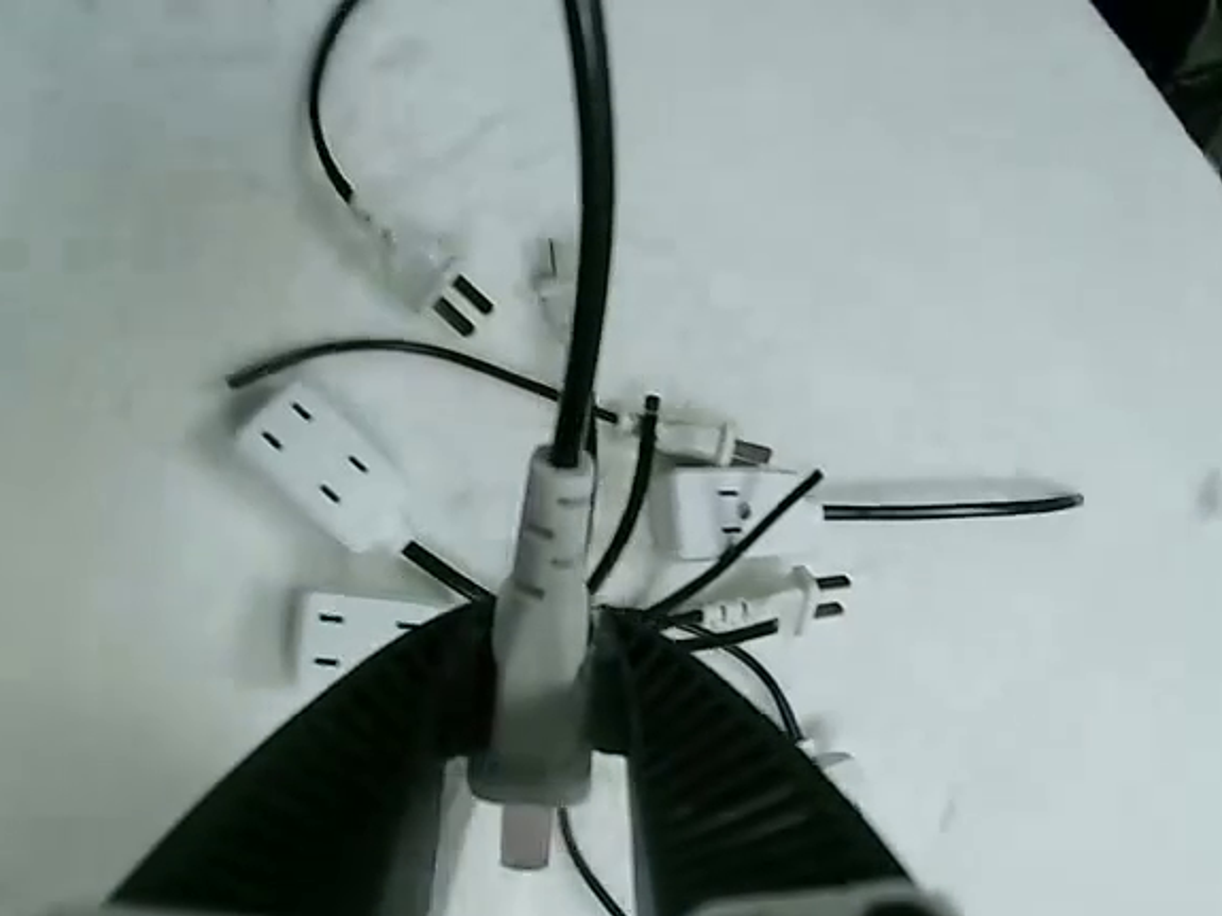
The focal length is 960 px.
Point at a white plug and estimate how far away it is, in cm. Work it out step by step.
Position in the image: (298, 440)
Edge pixels: (263, 408), (405, 540)
Apparent size = sqrt((405 - 263)^2 + (540 - 408)^2) = 194 px
Real size: about 5.7 cm
Distance = focal length * real size / apparent size = 960 * 5.7 / 194 = 28.2 cm
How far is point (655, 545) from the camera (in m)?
0.316
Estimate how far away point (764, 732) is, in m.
0.107
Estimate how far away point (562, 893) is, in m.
0.287
